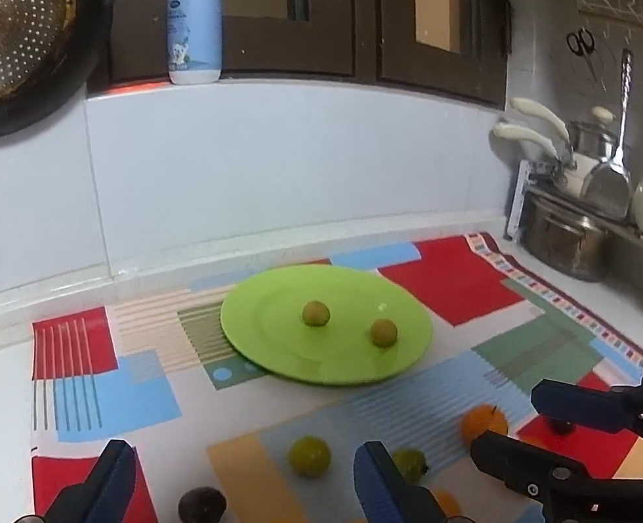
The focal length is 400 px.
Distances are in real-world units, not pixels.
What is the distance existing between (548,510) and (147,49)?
0.518 m

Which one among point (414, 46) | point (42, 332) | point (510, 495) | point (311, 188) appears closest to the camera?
point (510, 495)

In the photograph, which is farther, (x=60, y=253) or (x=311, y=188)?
(x=311, y=188)

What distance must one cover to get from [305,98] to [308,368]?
0.313 meters

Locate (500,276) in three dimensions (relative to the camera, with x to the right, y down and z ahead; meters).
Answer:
(0.283, 0.012, 0.594)

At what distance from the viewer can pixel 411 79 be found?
61.1 cm

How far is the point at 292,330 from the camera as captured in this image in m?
0.404

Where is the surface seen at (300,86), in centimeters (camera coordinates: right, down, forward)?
(-1.6, -21.0, 45.1)

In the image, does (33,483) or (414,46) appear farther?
(414,46)

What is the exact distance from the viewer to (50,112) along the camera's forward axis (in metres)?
0.306

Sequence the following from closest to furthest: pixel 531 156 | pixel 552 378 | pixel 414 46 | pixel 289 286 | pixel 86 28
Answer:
pixel 86 28
pixel 552 378
pixel 289 286
pixel 414 46
pixel 531 156

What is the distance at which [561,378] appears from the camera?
14.86 inches

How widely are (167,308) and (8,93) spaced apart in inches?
11.20

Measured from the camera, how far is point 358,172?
0.543 metres

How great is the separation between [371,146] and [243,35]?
0.729ft

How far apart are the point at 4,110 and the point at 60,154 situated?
0.267ft

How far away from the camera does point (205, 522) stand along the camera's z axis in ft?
0.627

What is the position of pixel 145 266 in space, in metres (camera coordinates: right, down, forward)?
(-0.199, 0.001, 0.430)

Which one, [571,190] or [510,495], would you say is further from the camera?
[571,190]

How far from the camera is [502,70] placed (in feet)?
2.356

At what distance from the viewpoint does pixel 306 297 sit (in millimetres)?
461

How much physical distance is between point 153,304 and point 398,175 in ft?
1.266

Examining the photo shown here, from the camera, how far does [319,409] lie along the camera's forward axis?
1.023 feet
